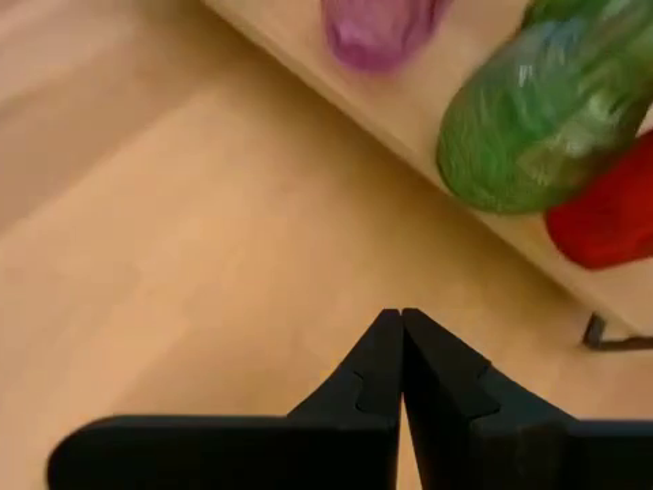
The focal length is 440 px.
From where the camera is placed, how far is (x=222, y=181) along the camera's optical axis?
251 mm

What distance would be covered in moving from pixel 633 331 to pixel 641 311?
0.52 inches

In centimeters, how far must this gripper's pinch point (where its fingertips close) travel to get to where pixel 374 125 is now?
14.6

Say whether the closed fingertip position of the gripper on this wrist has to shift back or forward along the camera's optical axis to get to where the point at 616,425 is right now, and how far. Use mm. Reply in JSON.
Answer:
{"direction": "back", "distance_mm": 75}

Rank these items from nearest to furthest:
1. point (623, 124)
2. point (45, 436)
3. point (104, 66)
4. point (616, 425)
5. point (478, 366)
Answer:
1. point (616, 425)
2. point (478, 366)
3. point (623, 124)
4. point (45, 436)
5. point (104, 66)

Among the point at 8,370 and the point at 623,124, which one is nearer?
the point at 623,124

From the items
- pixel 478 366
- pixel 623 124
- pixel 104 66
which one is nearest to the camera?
pixel 478 366

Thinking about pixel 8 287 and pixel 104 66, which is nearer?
pixel 8 287

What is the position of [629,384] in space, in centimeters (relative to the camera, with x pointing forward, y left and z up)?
(28.3, -20.6, -9.5)

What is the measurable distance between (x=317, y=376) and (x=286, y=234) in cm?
8.0

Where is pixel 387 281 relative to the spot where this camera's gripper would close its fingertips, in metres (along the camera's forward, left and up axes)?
(0.151, -0.019, -0.001)

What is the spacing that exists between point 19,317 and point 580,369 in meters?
0.319

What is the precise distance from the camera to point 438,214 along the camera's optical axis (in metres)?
0.280

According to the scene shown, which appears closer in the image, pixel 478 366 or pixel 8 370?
pixel 478 366

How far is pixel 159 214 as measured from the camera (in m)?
0.238

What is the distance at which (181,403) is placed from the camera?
0.217 metres

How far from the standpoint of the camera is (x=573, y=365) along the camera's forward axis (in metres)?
0.276

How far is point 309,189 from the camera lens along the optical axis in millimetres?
262

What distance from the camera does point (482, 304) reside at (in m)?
0.271

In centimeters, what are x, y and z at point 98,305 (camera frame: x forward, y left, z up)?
(22.0, 11.0, -2.9)

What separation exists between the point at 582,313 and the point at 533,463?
0.961 feet

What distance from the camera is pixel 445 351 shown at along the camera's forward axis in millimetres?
79

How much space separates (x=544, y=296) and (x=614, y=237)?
0.309 feet

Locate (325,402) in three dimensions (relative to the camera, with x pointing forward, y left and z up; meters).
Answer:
(0.062, 0.000, -0.022)

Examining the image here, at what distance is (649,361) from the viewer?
0.957ft

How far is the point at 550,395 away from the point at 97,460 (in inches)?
11.43

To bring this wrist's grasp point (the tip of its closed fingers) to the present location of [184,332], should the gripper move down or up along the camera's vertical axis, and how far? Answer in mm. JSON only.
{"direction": "down", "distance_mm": 24}
